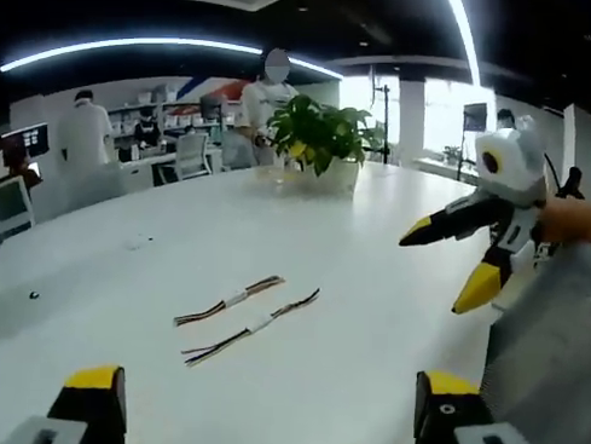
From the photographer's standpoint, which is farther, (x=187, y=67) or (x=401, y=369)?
(x=187, y=67)

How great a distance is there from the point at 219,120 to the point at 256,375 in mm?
4868

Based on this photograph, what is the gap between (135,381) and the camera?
0.556 feet

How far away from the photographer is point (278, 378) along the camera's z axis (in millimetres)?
198

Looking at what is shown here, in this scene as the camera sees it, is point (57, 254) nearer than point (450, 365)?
No

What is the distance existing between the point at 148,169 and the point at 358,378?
3.413 metres

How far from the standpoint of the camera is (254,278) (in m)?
0.354

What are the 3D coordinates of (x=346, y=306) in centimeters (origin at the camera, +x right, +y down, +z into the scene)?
(6.4, 10.3, 29.9)

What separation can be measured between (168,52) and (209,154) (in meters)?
2.940

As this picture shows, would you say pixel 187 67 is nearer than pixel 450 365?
No

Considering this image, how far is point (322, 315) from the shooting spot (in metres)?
0.284

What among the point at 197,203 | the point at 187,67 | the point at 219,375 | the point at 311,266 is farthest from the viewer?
the point at 187,67

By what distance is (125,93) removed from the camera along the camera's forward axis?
4413 mm

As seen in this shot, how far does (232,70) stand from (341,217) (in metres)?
6.202

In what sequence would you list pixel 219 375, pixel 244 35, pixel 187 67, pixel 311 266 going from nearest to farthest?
1. pixel 219 375
2. pixel 311 266
3. pixel 244 35
4. pixel 187 67

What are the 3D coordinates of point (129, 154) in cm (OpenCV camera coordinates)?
(-366.3, -164.9, 476.1)

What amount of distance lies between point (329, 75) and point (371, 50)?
142.4cm

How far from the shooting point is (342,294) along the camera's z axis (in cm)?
32.3

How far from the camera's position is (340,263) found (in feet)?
1.325

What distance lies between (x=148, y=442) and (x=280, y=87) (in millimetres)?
1891

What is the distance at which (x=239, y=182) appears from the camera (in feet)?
3.370

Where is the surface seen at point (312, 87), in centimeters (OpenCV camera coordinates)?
(49.6, -358.6, 614.7)

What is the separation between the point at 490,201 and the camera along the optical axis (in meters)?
0.216
